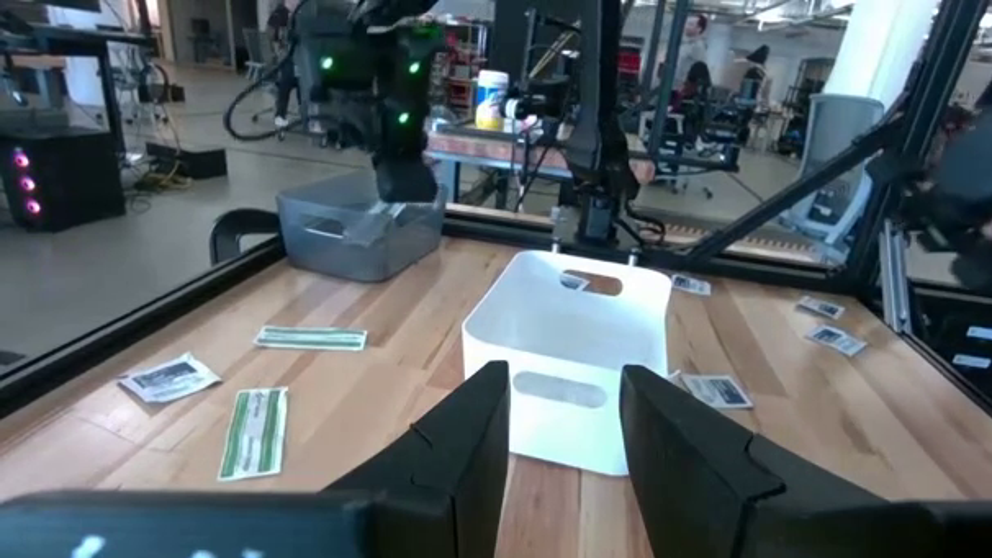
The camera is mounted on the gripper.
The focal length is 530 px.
Q1. What left-right shift would put the TCP in line with the green strip at [241, 398]?
a. right 216 mm
b. left 216 mm
A1. b.

Q2. In the robot's wrist image, does the tool tip move up or down to aim at the green strip at [241, 398]?
a. up
b. down
A2. b.

